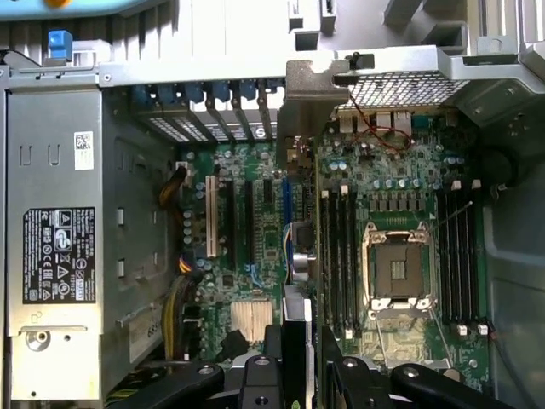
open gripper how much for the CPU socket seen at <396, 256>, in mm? Just about 72 mm.
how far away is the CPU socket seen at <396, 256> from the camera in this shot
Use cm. The CPU socket seen at <396, 256> sits about 35.5 cm away.
